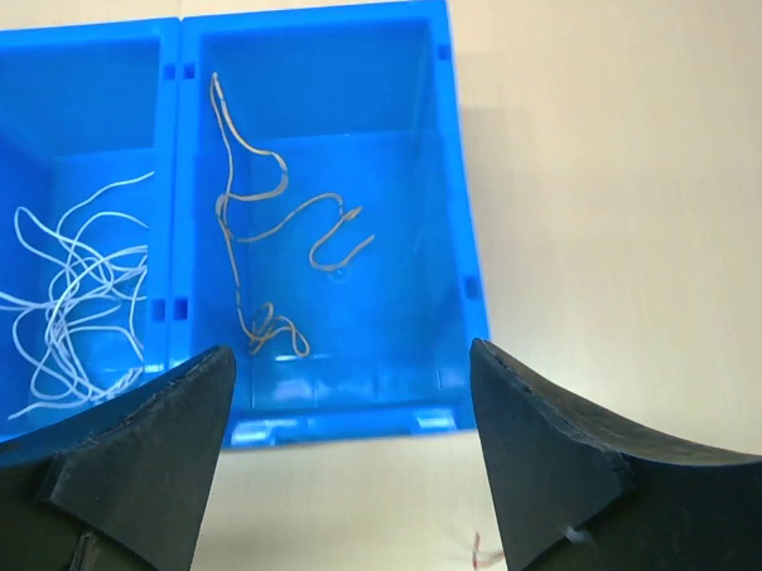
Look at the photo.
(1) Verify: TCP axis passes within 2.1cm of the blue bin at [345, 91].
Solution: No
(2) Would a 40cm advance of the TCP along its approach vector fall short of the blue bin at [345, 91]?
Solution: No
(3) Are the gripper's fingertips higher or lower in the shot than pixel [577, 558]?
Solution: Higher
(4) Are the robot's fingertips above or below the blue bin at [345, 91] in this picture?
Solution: Below
